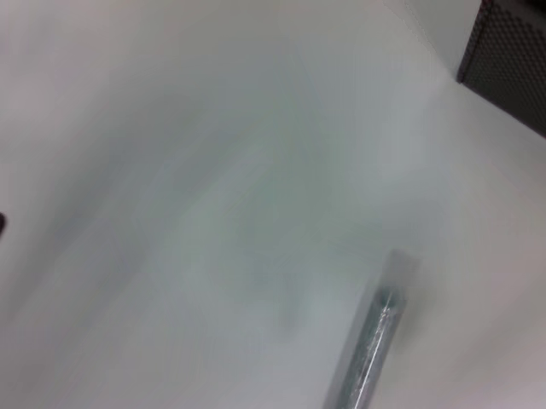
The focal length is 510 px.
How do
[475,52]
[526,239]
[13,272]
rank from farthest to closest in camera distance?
1. [13,272]
2. [526,239]
3. [475,52]

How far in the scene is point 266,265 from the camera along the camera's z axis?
0.839ft

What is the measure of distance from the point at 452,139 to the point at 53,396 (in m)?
0.247

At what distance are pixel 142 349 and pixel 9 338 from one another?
81 millimetres

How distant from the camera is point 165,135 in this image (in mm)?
271

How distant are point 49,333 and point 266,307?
0.409ft

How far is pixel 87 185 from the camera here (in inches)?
11.06

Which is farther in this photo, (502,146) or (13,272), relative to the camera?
(13,272)

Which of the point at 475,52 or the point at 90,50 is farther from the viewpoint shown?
the point at 90,50

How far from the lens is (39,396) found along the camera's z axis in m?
0.286

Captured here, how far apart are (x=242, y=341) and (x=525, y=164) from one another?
15.5 cm

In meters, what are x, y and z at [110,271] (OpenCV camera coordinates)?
(-0.090, 0.035, 0.277)

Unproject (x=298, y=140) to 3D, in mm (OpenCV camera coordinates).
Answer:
(10, -32, 253)

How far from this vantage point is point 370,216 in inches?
9.60

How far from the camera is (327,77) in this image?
250 millimetres

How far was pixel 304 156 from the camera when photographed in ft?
0.827

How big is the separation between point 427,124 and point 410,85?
0.020m

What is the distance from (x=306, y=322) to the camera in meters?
0.250

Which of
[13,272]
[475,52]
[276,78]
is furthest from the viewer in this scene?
[13,272]

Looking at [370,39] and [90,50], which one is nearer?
[370,39]

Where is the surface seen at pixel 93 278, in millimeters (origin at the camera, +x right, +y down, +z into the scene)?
(-99, 39, 279)

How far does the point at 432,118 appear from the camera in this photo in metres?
0.238

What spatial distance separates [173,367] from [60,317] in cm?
7.1
